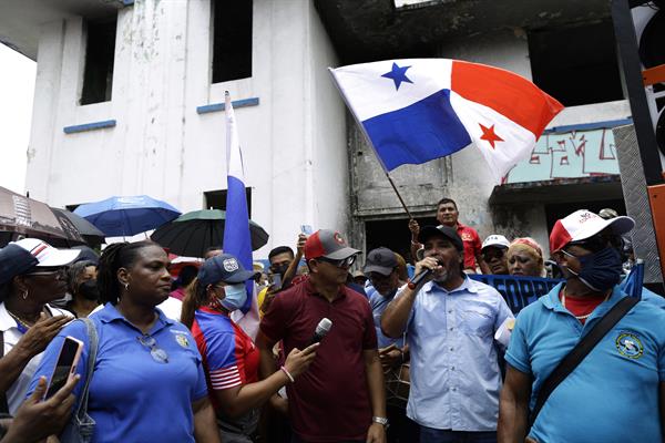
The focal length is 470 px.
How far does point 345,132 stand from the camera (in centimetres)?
1105

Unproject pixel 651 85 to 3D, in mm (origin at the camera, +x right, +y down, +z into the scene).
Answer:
(1603, -683, 2342)

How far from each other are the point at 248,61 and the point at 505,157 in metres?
9.06

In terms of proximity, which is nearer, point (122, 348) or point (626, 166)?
point (122, 348)

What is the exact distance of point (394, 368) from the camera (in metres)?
3.35

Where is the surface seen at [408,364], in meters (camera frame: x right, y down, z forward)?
(0.55, 1.03, 3.34)

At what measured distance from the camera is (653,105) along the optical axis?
2322 millimetres

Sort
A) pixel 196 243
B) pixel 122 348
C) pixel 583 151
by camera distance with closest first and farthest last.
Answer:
1. pixel 122 348
2. pixel 196 243
3. pixel 583 151

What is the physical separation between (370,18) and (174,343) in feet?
29.5

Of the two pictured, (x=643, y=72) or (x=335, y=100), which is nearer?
(x=643, y=72)

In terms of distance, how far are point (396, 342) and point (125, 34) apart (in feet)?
32.8

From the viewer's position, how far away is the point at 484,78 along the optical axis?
15.1 ft

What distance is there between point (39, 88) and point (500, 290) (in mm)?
11367

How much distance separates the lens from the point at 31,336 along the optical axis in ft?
6.70

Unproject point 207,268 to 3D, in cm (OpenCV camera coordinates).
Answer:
(-76, 29, 283)

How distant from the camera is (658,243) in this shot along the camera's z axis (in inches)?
87.4

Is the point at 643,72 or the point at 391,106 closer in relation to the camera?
the point at 643,72

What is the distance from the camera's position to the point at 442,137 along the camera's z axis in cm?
457

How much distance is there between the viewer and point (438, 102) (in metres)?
4.59

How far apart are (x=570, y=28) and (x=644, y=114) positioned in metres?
9.45

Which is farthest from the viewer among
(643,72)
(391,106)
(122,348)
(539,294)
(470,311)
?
(391,106)

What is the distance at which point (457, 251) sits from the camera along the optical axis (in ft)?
9.60

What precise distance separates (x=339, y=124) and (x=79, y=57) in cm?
617
